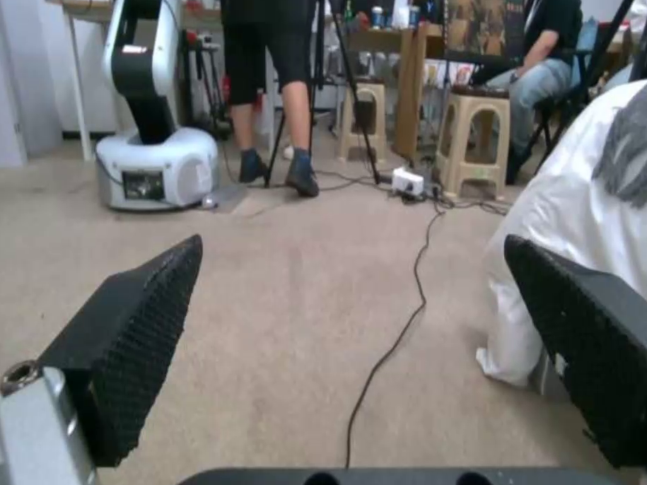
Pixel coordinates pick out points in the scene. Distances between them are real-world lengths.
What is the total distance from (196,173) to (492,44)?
5.663 ft

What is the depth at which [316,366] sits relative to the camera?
861 mm

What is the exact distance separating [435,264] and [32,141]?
2.413 m

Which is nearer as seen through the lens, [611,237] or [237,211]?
[611,237]

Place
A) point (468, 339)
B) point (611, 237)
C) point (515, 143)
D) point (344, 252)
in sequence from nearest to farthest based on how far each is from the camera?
point (611, 237), point (468, 339), point (344, 252), point (515, 143)

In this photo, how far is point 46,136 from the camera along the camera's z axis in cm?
223.1

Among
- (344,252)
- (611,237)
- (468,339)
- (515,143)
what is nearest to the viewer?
(611,237)

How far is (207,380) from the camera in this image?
2.667 ft

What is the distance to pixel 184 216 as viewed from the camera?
1566 millimetres

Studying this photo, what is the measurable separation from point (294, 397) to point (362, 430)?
0.161m

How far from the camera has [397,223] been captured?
1.595 m

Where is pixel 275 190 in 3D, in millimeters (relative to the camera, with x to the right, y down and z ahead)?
(-259, -214, 1879)

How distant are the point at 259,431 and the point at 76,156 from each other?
2.234 meters

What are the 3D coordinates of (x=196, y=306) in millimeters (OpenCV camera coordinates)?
(-377, 142, 1031)

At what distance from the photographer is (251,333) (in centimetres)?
95.3

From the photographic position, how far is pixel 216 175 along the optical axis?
1753 millimetres

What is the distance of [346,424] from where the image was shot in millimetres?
732

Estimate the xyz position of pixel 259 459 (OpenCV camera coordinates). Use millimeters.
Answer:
(-121, 310, 658)

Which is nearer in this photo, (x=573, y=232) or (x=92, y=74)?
(x=573, y=232)

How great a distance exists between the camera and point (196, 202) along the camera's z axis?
1.679 meters

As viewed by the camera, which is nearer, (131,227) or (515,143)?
(131,227)

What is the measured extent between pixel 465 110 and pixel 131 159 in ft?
5.494

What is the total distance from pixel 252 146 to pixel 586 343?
2.046 meters
